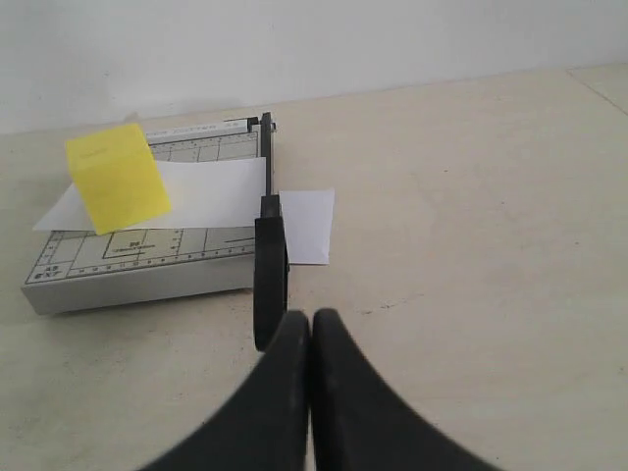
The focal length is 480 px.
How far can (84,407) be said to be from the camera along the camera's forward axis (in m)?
0.312

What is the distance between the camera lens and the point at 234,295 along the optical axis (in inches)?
14.86

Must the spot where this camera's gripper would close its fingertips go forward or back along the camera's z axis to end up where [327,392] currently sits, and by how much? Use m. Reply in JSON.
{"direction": "back", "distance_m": 0.037}

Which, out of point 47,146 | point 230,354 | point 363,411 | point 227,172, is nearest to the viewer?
point 363,411

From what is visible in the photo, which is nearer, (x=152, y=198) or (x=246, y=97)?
(x=152, y=198)

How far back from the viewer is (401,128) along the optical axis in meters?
0.573

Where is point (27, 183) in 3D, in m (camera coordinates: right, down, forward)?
(-0.332, -0.036, 0.570)

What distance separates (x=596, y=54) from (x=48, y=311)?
2.317ft

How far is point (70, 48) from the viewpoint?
0.628 metres

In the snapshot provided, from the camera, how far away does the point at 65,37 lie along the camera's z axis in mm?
618

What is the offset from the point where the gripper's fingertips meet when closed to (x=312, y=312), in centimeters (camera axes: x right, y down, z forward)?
(0.1, 3.9, 22.9)

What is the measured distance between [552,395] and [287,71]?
50.7 centimetres

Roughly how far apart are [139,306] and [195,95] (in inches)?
14.85

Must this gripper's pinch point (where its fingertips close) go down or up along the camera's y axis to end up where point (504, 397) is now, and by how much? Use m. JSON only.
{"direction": "down", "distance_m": 0.074}

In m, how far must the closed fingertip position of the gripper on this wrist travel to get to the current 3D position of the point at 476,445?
0.191

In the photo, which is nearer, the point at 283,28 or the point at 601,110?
the point at 601,110

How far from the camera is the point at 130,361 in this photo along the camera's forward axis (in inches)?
13.27

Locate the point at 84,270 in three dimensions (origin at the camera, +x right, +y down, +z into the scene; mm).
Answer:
(-169, 41, 363)

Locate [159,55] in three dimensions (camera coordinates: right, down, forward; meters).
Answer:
(-0.200, -0.208, 0.636)

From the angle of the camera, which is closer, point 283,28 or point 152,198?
point 152,198

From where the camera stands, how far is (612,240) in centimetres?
37.7

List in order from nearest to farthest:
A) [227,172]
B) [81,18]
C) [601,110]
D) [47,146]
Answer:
1. [227,172]
2. [601,110]
3. [81,18]
4. [47,146]

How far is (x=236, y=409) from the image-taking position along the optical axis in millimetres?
75

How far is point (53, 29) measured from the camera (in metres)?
0.612

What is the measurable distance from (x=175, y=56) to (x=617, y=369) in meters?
0.584

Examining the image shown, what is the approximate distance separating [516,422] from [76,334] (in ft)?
1.003

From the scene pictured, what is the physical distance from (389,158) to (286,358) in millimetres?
446
